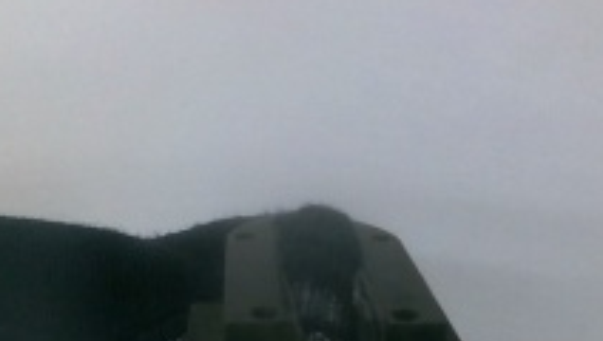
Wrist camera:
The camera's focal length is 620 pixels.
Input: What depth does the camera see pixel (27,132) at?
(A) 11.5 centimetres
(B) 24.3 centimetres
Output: (B)
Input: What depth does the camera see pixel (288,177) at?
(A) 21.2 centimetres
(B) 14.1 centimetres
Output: (A)
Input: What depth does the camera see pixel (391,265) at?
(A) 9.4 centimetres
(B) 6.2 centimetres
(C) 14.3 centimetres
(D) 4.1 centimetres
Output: (A)
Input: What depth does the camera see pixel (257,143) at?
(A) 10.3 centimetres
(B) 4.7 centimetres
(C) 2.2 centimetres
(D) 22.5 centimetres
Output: (D)
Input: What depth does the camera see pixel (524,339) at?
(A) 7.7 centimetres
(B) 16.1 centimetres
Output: (B)
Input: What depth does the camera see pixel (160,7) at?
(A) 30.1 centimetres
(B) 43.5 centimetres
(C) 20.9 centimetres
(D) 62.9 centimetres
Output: (A)
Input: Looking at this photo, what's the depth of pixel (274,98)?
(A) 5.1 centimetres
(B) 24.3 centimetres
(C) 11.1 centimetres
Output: (B)
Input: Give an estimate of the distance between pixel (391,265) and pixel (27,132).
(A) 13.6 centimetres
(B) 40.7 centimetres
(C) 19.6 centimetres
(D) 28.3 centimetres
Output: (C)
